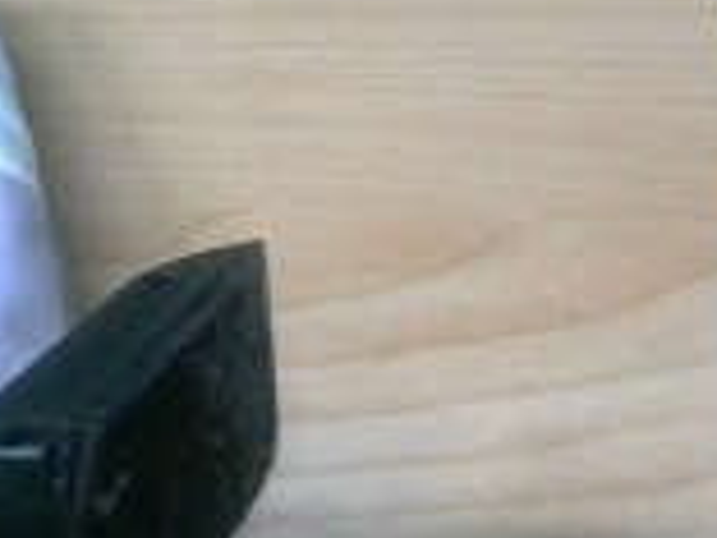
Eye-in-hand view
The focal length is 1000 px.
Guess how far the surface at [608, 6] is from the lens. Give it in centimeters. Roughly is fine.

21cm.

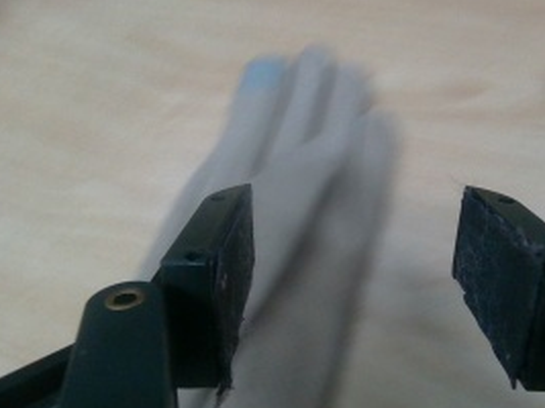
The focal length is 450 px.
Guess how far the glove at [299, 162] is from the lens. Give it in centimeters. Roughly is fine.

18cm.

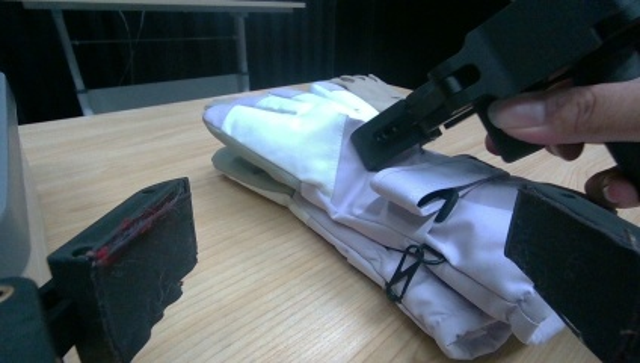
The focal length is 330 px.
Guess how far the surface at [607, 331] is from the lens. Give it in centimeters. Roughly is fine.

6cm.

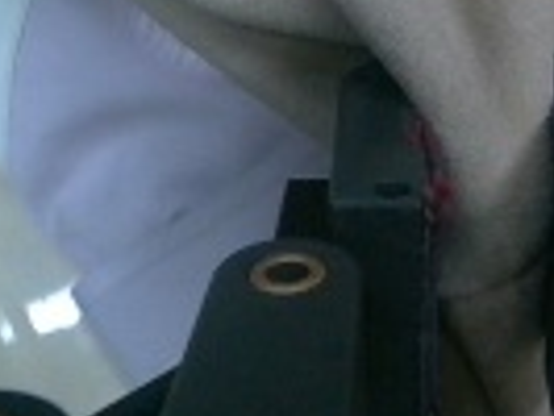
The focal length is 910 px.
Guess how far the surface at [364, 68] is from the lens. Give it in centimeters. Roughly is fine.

11cm.

